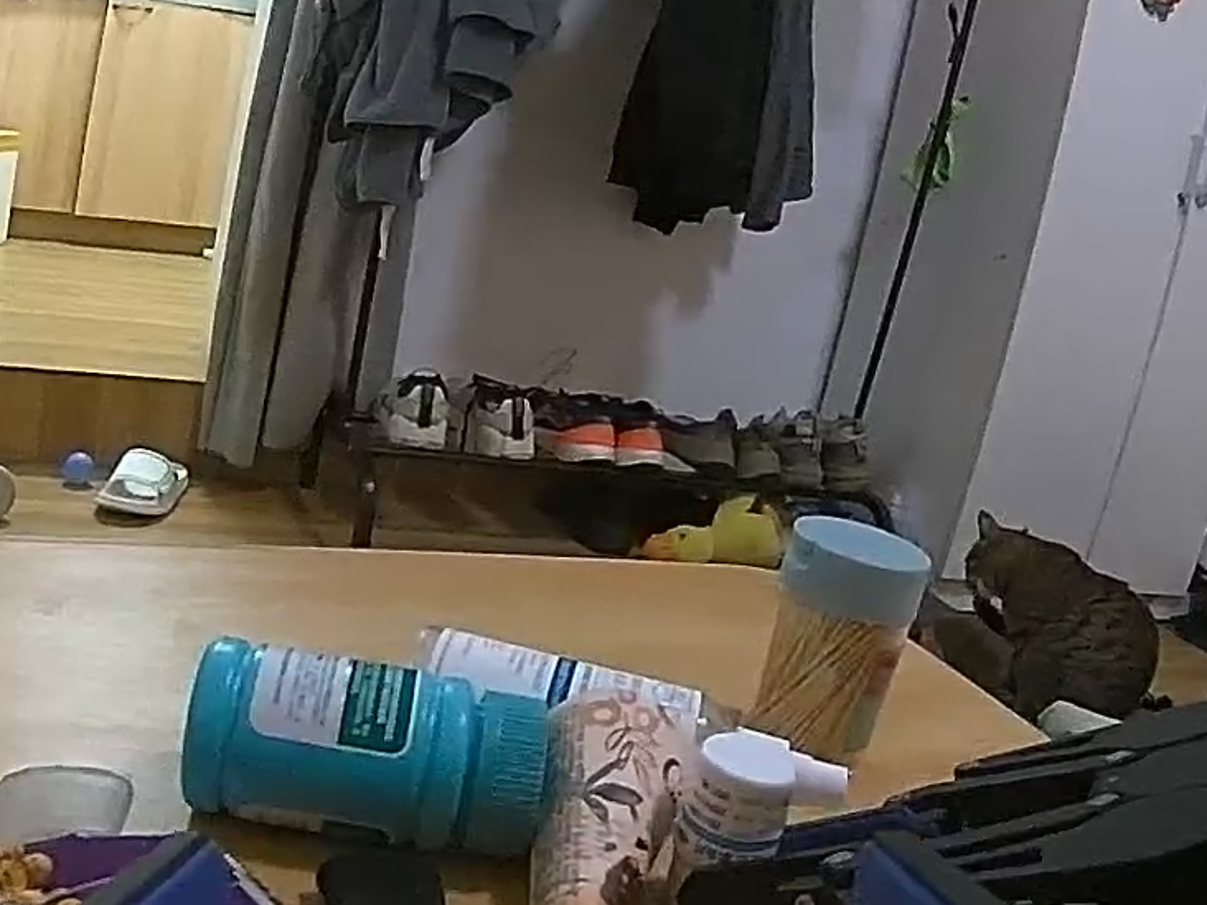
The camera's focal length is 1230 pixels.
If a tool sweeps the blue-lidded jar leftward in the camera image, does the blue-lidded jar get closer to the patterned paper cone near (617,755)?
Answer:
no
Which word wrongly describes where the blue-lidded jar is relative to the patterned paper cone, right or left?
Answer:
right
